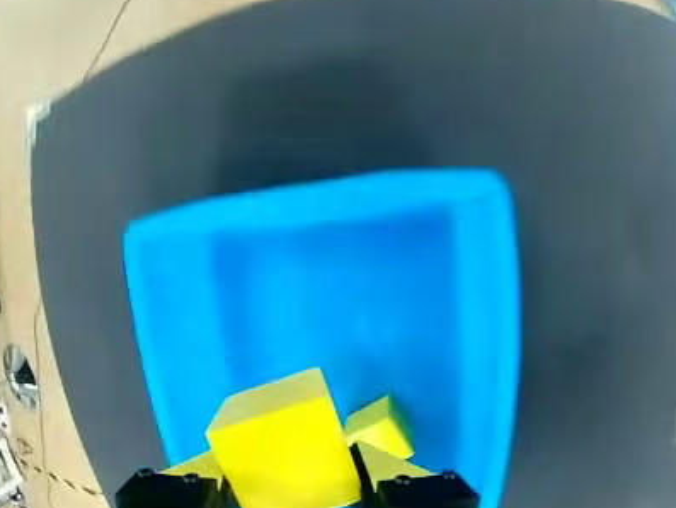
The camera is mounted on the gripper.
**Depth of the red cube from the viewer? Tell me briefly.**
No red cube in view, so I can't say.

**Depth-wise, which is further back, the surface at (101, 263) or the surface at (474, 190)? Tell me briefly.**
The surface at (101, 263), I'd say.

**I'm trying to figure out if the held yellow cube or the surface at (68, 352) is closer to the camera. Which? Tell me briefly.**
It's the held yellow cube.

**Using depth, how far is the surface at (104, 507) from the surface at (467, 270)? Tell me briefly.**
Around 1978mm, point to point.

